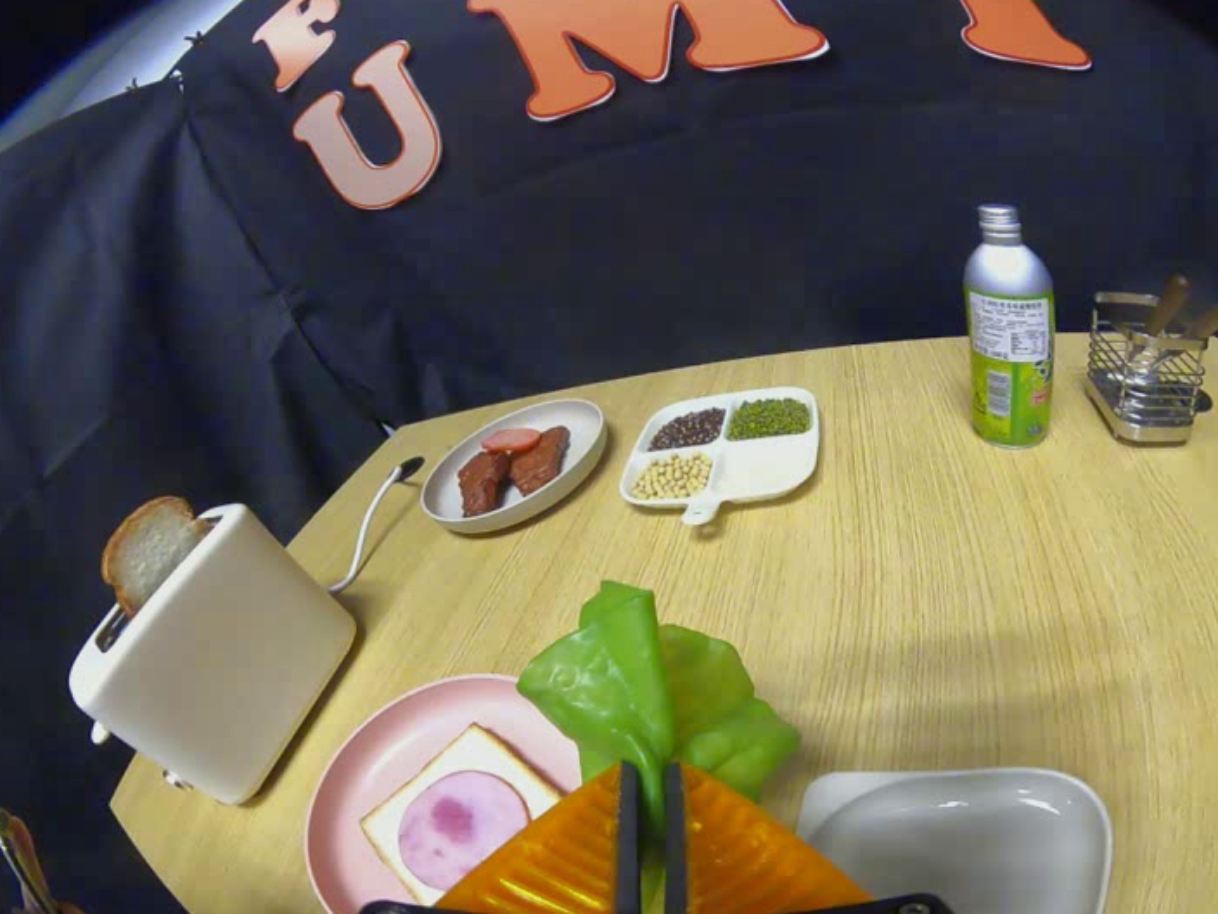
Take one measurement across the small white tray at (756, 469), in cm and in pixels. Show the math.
True size: about 16.0 cm
Edge pixels: (624, 474), (819, 441)
Size in the image = sqrt((819 - 624)^2 + (474 - 441)^2) = 198 px
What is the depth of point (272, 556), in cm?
34.9
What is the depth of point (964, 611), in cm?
26.8
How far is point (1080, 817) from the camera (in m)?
0.154
